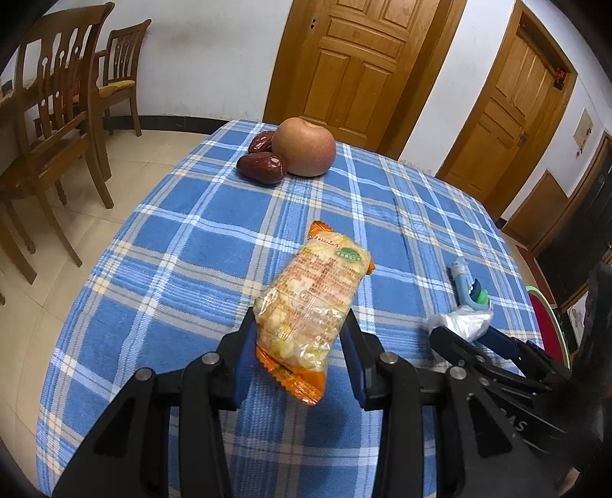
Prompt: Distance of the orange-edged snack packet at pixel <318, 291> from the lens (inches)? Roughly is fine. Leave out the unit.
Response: 4

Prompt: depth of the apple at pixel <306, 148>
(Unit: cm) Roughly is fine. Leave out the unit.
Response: 23

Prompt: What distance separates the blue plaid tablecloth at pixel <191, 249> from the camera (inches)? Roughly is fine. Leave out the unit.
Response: 7

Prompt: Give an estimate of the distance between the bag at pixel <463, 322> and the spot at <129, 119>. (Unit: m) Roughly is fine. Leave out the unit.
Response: 2.19

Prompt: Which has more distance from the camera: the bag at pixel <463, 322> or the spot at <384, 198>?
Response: spot at <384, 198>

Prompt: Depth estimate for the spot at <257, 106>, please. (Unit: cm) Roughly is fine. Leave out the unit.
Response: 129

